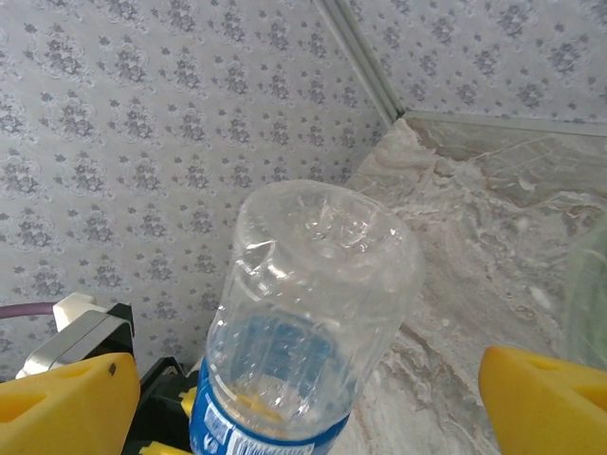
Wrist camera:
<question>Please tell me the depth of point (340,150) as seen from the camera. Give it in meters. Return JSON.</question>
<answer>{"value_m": 0.827}</answer>
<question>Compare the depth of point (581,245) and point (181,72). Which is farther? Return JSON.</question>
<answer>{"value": "point (181,72)"}</answer>
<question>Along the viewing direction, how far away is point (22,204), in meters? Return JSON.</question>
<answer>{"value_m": 0.544}</answer>
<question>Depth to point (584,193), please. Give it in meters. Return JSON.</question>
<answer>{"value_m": 0.475}</answer>
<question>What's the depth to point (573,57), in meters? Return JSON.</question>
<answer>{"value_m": 0.490}</answer>
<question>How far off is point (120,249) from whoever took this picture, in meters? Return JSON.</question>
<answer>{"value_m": 0.638}</answer>
